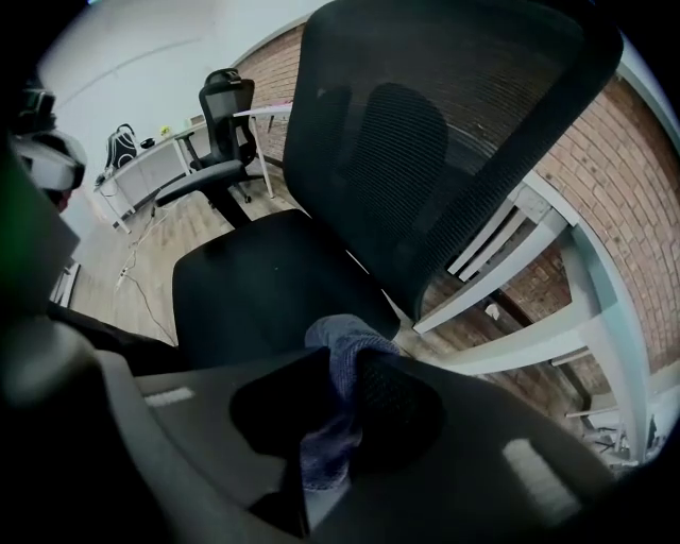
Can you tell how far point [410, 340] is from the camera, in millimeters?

724 millimeters

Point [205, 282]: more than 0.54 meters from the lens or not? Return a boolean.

false

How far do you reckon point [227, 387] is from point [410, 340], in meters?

0.83 meters

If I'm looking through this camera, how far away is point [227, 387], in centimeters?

4 centimeters

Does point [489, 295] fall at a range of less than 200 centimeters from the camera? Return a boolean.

true

